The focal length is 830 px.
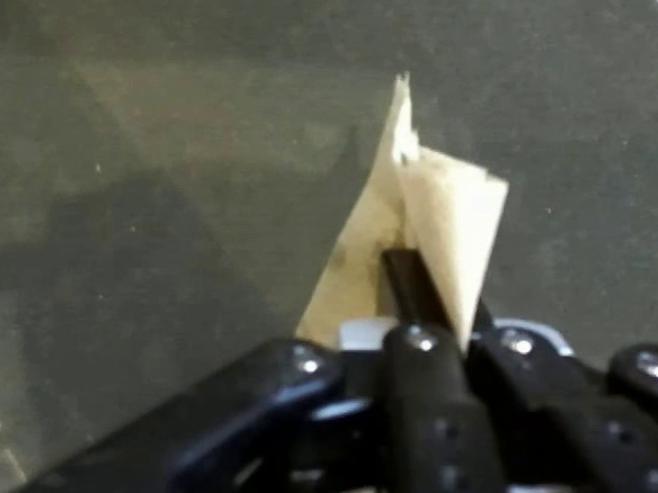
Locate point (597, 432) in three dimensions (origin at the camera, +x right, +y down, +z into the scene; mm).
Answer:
(31, 22, 100)

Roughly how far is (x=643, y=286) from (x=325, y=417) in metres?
0.129

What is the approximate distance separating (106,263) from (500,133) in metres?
0.127

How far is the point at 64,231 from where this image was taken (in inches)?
10.33

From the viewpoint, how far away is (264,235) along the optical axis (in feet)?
0.802

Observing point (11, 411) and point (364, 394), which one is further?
point (11, 411)

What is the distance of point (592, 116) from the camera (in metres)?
0.218

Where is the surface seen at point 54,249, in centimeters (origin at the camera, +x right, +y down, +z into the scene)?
(-8.9, 0.1, 26.4)

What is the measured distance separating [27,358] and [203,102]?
105 millimetres

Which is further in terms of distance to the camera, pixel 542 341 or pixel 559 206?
pixel 559 206

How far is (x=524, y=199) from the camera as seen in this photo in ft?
0.735

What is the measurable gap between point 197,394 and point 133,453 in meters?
0.015

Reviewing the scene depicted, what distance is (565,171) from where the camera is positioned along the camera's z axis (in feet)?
0.725

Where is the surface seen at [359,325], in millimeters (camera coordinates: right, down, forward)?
(5, 14, 144)

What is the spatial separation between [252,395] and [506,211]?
13.2cm

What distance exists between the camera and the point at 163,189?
0.825 ft

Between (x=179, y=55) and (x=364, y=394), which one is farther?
(x=179, y=55)

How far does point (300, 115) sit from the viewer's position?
23.8 centimetres

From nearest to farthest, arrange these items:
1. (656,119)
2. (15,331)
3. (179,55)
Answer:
(656,119)
(179,55)
(15,331)

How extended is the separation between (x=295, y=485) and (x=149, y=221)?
14.6 cm

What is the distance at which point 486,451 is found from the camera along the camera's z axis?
9.6 centimetres

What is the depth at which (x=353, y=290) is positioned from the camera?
17.7cm

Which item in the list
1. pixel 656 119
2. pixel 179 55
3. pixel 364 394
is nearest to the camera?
pixel 364 394
